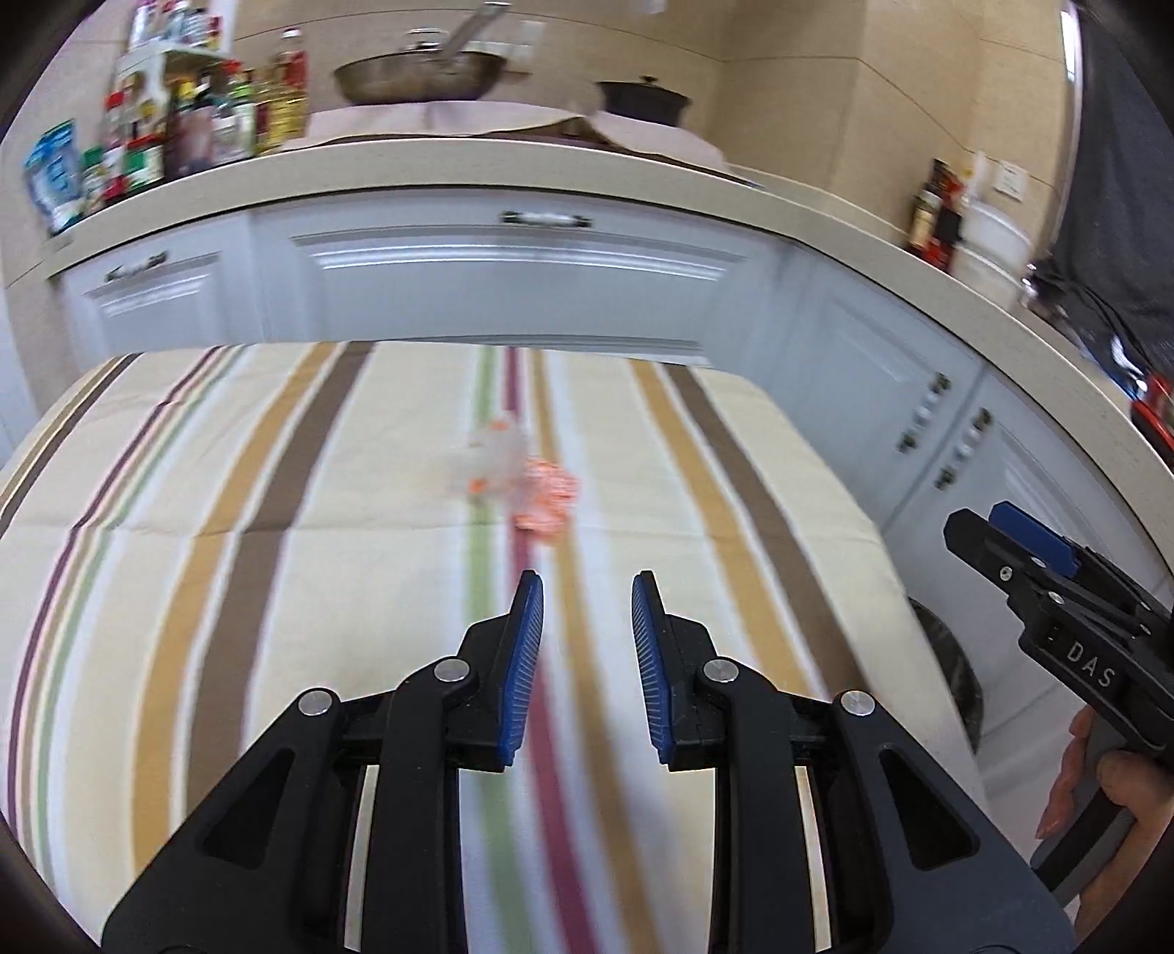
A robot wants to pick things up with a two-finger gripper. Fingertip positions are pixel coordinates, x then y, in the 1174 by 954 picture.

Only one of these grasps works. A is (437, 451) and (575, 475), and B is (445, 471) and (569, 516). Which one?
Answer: A

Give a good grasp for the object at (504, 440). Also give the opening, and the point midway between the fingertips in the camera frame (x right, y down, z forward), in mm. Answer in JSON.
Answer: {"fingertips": [[447, 450], [566, 485]], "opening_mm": 67, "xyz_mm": [-44, -4, 232]}

